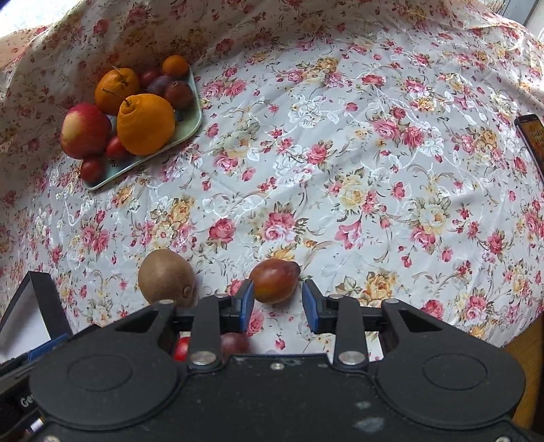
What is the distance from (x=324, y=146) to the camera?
0.24m

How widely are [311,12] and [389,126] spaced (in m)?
0.20

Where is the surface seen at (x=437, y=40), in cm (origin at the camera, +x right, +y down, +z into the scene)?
(25.5, -29.4, 26.7)

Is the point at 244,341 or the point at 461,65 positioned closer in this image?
the point at 244,341

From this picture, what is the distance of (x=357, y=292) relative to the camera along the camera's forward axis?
0.20m

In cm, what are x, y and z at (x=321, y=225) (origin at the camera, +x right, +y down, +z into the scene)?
(3.7, 0.2, 22.0)

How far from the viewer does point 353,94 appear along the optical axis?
0.25 meters

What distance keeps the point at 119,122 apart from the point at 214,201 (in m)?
0.13

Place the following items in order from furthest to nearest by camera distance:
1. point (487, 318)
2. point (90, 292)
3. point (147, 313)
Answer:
point (90, 292)
point (487, 318)
point (147, 313)

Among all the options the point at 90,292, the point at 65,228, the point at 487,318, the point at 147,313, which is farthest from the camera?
the point at 65,228

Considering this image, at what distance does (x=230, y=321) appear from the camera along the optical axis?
91mm

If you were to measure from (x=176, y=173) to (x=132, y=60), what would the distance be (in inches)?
7.51

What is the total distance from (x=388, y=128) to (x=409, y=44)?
7.19 inches

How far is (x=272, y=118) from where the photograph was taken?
0.25 m

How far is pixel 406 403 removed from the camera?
0.124ft

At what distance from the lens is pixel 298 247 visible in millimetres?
217

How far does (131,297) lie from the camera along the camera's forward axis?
0.734 feet

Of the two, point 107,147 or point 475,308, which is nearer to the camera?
point 475,308

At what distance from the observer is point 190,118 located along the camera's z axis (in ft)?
0.86

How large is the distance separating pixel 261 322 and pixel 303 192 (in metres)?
0.12

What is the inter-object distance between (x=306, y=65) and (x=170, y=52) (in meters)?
0.18

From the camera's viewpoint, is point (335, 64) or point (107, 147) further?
point (335, 64)

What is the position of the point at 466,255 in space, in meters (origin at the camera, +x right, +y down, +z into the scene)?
(0.182, 0.031, 0.195)
